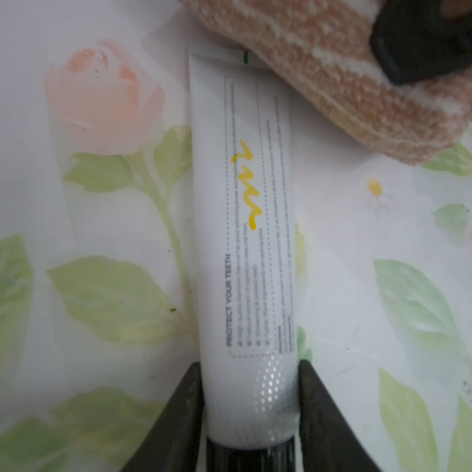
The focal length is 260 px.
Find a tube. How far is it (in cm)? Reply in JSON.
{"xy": [244, 223], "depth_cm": 9.9}
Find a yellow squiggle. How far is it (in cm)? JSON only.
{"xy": [246, 176], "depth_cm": 10.5}
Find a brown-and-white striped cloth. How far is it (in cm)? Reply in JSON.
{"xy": [309, 36], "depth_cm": 7.7}
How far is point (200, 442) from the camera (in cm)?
9.0
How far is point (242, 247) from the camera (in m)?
0.10
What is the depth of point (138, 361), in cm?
9.3
